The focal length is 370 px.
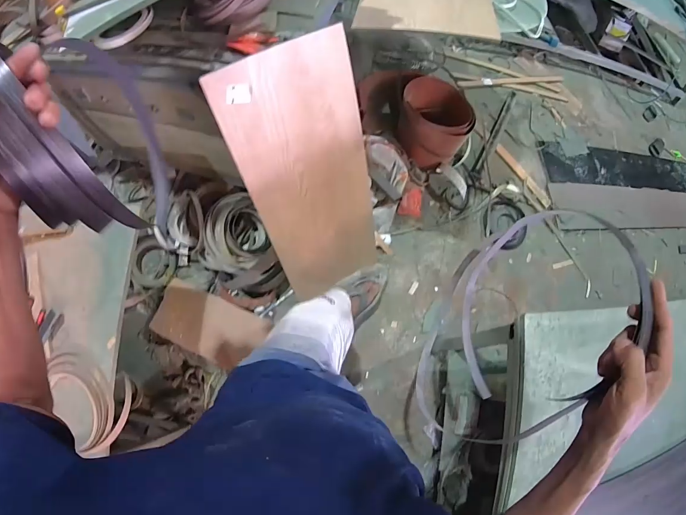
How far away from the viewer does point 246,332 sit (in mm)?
1234

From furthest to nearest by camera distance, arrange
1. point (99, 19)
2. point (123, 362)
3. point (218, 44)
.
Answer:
point (123, 362)
point (218, 44)
point (99, 19)

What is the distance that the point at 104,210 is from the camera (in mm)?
314

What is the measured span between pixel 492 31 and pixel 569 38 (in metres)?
1.794

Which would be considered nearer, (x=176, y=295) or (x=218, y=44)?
(x=218, y=44)

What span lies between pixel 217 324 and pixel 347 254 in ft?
1.732

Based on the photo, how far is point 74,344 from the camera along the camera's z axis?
26.78 inches

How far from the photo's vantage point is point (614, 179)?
1.619 m

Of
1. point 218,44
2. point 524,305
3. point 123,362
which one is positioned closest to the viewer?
point 218,44

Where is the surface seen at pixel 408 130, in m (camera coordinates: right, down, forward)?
(0.304, -0.550, 1.553)

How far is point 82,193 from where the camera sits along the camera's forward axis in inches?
10.99

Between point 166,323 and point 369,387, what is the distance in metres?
0.806

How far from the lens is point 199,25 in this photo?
77.2 centimetres

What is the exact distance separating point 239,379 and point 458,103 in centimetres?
129.4

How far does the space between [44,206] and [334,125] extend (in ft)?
2.505

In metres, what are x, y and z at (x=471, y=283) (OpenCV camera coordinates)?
(0.275, 0.058, 0.754)

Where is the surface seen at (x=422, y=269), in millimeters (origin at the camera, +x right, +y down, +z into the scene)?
(328, 53, 1502)

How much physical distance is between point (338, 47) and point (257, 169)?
1.185 feet

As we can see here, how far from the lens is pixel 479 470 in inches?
38.25

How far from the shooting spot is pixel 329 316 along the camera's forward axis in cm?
75.3

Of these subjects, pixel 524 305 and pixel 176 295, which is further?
pixel 524 305

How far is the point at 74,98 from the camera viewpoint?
3.349 ft
